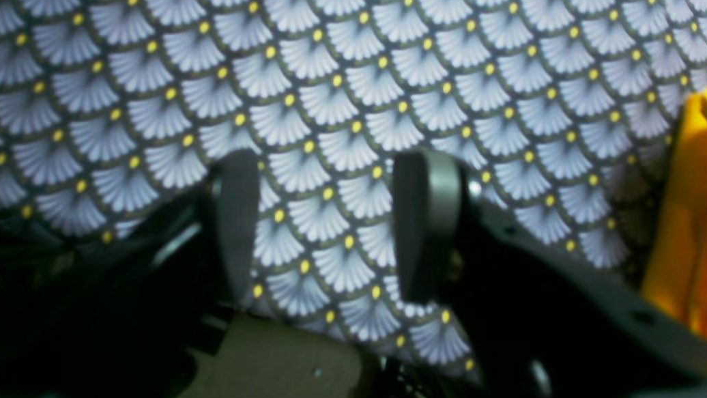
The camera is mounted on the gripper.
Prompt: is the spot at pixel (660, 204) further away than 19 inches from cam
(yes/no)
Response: no

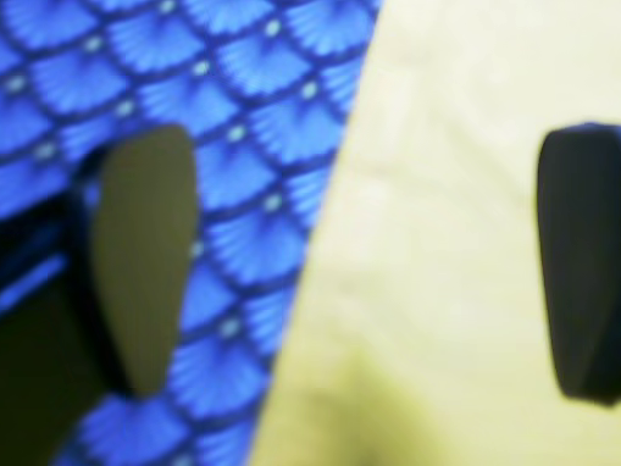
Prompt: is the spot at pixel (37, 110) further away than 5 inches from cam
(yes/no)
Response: yes

